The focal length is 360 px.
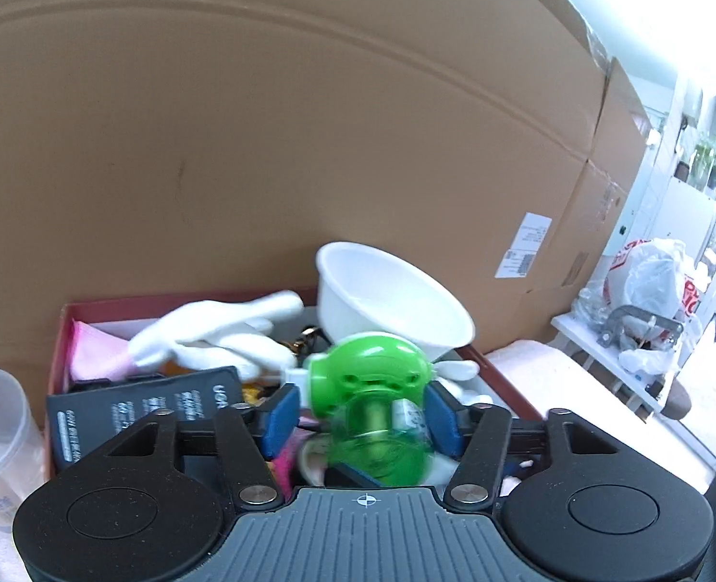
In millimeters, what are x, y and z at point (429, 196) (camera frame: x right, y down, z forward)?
(60, -80, 291)

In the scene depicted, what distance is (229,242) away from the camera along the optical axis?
0.737ft

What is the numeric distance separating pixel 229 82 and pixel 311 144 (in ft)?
0.223

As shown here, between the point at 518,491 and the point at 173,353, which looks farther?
the point at 173,353

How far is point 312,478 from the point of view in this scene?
0.151m

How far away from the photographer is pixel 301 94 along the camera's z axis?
7.61 inches

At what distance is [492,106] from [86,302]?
34.9 cm

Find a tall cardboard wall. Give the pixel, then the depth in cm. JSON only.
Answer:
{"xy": [302, 146], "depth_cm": 21.4}

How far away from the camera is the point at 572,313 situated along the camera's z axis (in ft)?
2.250

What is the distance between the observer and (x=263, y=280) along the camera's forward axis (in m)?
0.253

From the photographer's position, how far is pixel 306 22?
0.167 m

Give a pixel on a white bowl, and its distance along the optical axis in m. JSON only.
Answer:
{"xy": [388, 305], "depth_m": 0.284}

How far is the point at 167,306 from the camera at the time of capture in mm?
219

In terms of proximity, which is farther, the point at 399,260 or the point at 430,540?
the point at 399,260

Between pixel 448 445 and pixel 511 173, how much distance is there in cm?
31.0

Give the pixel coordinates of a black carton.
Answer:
(143, 411)

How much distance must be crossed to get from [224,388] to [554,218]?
44.8cm

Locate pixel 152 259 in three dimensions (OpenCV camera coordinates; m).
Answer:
(-0.131, -0.021, 0.201)

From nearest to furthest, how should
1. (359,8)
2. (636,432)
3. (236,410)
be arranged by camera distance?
(236,410)
(359,8)
(636,432)

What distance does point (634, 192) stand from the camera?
2.286 ft

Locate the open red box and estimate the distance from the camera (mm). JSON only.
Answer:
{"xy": [59, 348], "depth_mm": 147}
